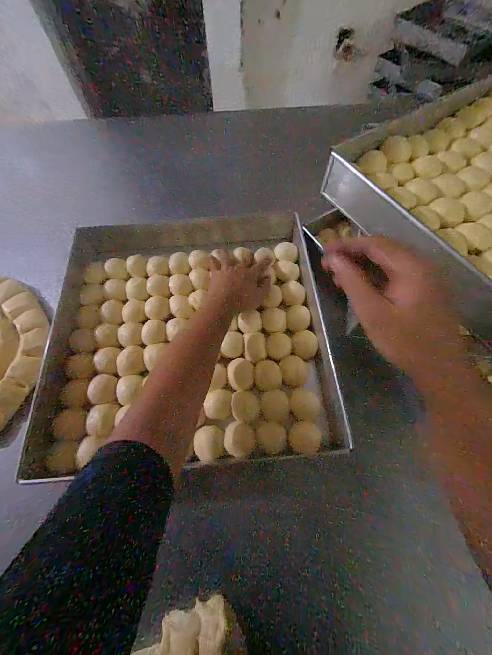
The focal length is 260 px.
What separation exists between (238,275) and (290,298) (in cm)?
10.1

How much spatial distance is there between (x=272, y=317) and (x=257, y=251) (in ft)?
0.44

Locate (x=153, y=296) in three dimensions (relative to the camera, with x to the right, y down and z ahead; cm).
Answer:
(-16.3, -5.5, 44.9)

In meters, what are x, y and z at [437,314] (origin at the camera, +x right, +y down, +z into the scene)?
(0.218, -0.015, 0.290)

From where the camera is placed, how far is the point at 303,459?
0.35m

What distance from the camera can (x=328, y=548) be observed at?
0.30m

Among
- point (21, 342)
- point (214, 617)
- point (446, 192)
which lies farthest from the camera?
point (21, 342)

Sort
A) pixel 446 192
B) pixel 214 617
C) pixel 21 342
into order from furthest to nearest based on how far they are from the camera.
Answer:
pixel 21 342 → pixel 446 192 → pixel 214 617

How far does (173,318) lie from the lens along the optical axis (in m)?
0.43

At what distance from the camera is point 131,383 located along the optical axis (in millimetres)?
394

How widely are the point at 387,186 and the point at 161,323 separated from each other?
1.305 ft

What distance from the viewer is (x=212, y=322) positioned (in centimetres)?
42.6

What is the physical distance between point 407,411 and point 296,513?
189 mm

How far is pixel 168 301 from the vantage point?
17.59 inches

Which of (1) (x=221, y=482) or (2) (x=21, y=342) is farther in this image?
(2) (x=21, y=342)

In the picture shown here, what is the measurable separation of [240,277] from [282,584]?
420 mm

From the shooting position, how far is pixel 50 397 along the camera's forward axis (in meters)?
0.36

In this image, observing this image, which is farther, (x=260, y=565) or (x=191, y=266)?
(x=191, y=266)

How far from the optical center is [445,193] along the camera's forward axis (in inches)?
14.19

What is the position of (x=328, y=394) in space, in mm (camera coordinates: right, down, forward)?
(122, 100, 379)

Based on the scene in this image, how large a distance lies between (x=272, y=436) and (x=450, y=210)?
0.40m

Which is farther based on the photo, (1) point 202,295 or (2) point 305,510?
(1) point 202,295

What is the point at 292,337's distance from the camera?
422mm
